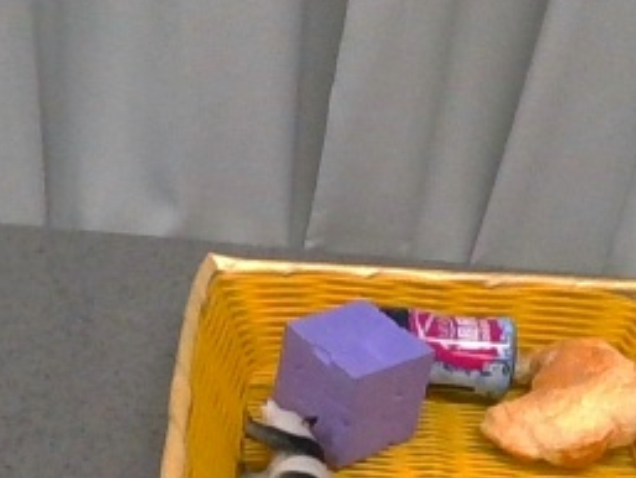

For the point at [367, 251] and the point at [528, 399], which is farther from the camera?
the point at [367, 251]
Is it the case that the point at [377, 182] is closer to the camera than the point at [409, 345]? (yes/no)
no
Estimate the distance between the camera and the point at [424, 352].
51.8 cm
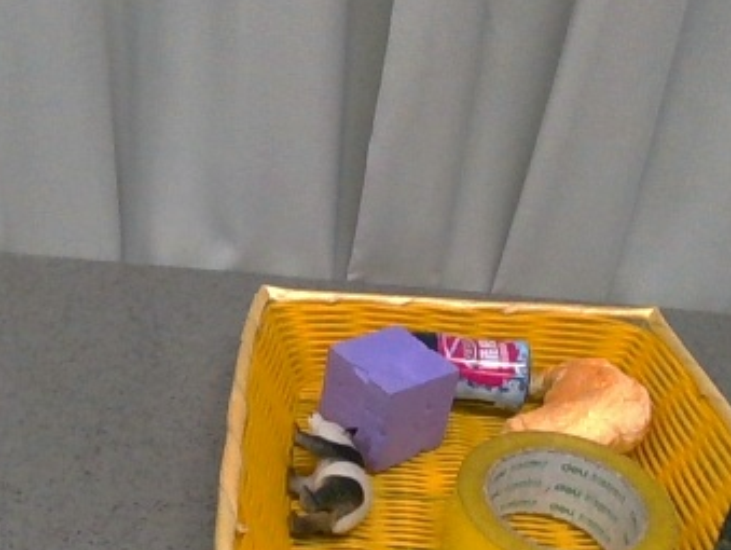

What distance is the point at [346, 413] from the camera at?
51.8 cm
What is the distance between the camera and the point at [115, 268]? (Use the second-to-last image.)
69.9 cm
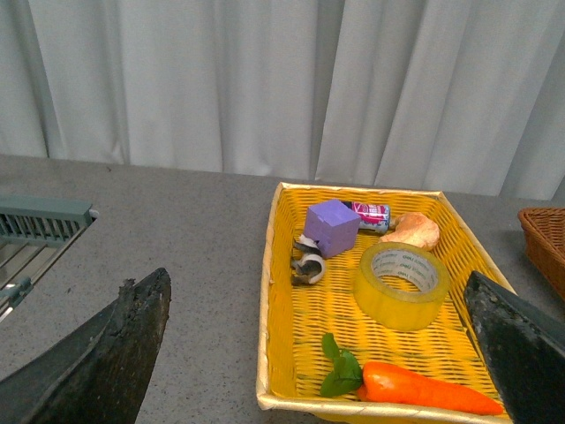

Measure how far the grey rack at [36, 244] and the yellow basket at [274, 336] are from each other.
51.5 cm
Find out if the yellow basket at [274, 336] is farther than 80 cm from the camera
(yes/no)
no
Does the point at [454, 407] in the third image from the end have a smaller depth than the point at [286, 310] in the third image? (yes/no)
no
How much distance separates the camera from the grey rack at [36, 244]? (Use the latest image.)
62.1 cm
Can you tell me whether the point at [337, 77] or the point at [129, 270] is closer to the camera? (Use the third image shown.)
the point at [129, 270]
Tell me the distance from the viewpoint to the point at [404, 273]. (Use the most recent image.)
49.0 cm
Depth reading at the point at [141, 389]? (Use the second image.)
57.7 cm
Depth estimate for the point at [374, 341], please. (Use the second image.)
53.3 cm
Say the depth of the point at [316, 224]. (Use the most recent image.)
51.5 cm
